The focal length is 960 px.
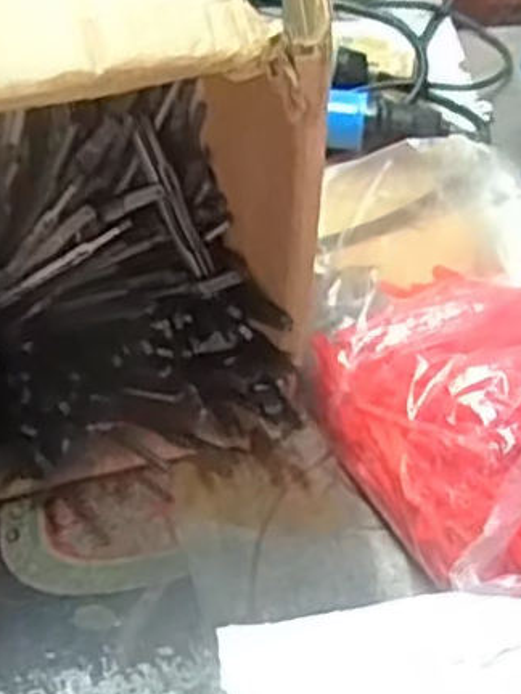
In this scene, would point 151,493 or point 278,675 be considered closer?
point 278,675

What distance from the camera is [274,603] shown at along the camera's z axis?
15.90 inches

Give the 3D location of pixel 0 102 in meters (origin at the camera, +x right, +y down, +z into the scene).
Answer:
(-0.073, -0.067, 0.280)

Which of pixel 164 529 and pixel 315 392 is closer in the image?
pixel 164 529

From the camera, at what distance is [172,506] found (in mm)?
437

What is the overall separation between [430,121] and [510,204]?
0.07 meters

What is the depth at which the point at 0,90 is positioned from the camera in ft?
0.92

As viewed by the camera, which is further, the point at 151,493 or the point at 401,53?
the point at 401,53

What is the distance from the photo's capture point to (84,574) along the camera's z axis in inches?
16.14

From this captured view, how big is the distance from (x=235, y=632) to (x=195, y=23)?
0.673 ft

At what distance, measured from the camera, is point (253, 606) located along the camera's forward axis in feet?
1.32

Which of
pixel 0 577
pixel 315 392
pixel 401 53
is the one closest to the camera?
pixel 0 577

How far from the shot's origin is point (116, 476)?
449 millimetres

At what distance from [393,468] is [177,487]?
10.3 centimetres

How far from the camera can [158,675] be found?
1.236ft

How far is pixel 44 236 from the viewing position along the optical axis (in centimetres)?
42.6

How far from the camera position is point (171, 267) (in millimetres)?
444

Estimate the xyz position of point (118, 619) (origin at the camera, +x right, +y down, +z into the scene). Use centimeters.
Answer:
(-6.1, 11.6, 39.5)

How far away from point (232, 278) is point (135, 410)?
0.244ft

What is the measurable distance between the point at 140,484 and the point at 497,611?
177mm

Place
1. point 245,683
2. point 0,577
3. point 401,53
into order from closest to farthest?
point 245,683 < point 0,577 < point 401,53

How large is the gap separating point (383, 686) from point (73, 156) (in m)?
0.25

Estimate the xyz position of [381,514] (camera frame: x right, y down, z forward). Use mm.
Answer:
(55, 77, 430)
